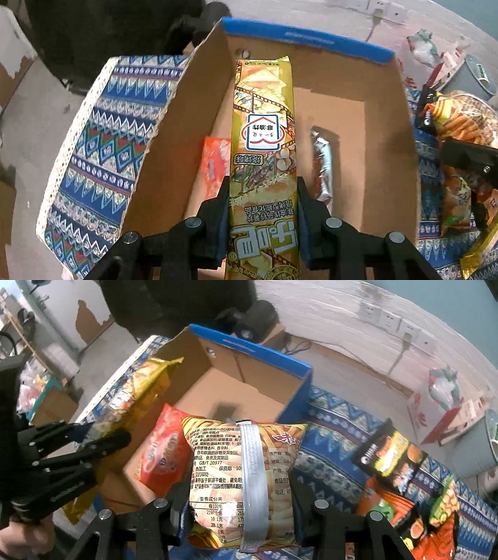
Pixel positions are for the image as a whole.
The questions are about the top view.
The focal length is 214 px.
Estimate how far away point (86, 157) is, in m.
0.262
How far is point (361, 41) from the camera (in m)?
0.222
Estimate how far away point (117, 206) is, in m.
0.239
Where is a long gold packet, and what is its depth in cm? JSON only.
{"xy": [263, 143], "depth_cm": 10.9}
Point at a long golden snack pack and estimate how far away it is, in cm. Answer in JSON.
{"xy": [263, 171], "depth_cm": 10.1}
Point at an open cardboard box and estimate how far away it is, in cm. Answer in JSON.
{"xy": [308, 39], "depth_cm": 23.7}
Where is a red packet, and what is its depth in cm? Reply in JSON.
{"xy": [214, 163], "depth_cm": 23.6}
